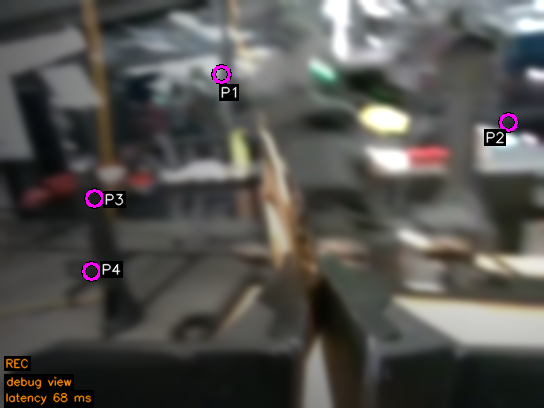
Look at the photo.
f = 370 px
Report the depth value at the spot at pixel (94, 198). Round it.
2.0 m
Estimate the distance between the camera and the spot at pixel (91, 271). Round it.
2.8 m
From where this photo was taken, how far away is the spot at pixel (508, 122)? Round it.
3.0 m
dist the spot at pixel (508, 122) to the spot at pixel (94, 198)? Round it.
3.1 m
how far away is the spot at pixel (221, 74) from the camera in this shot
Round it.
3.4 m
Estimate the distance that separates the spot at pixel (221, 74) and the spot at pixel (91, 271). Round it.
2.0 m
